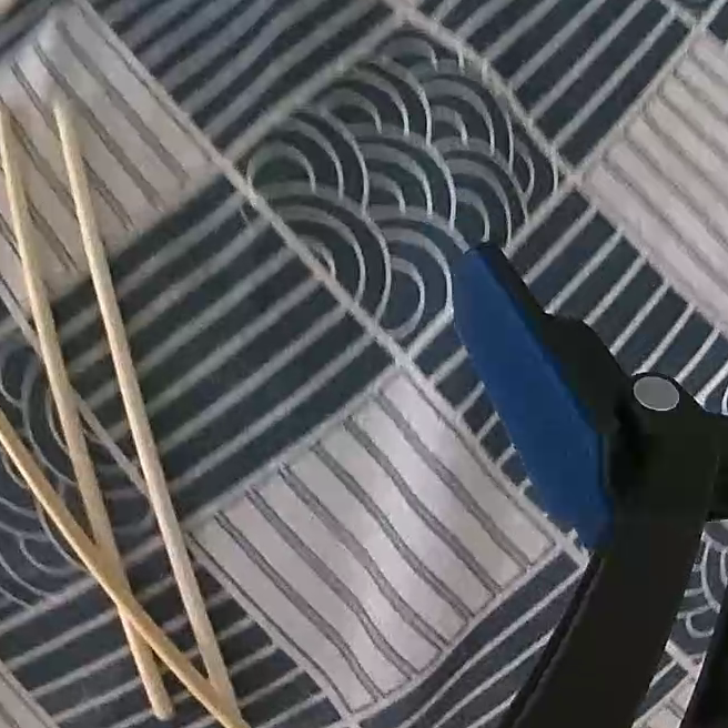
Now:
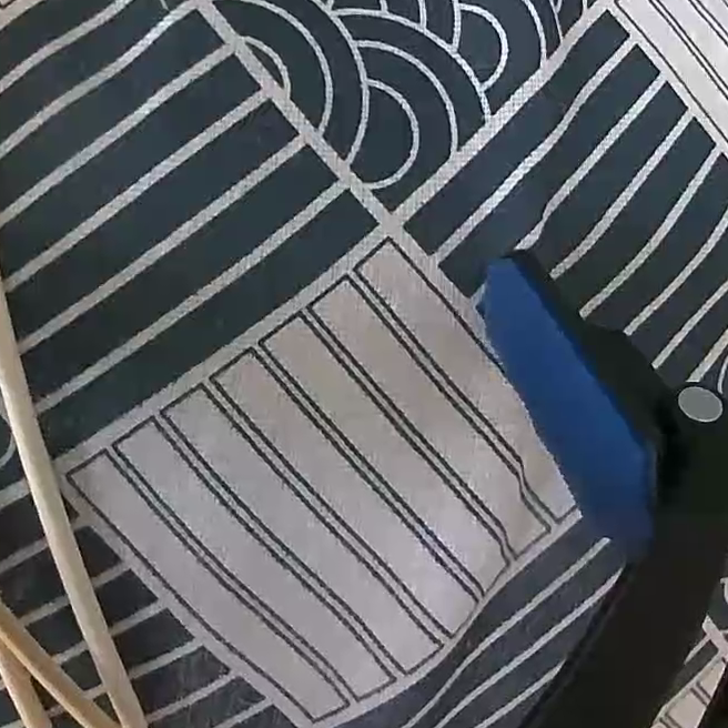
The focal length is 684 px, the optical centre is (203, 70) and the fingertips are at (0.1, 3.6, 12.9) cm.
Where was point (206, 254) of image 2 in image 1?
[279, 387]
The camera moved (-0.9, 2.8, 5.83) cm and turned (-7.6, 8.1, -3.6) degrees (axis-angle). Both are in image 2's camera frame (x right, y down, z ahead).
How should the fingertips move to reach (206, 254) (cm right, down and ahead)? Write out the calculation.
In image 1: (279, 387)
Lens distortion: too large to triangulate
Depth ≈ 11.6 cm
Right of the camera = (x − centre x) × depth ÷ focal length = (206 − 203) × 11.6 ÷ 684 = 0.1 cm
Down from the camera = (y − centre y) × depth ÷ focal length = (254 − 70) × 11.6 ÷ 684 = 3.1 cm
Offset = (right, down, depth) − fingertips = (0.1, 3.1, 11.6) − (0.1, 3.6, 12.9) = (0.0, -0.5, -1.3) cm
Between the fingers? yes
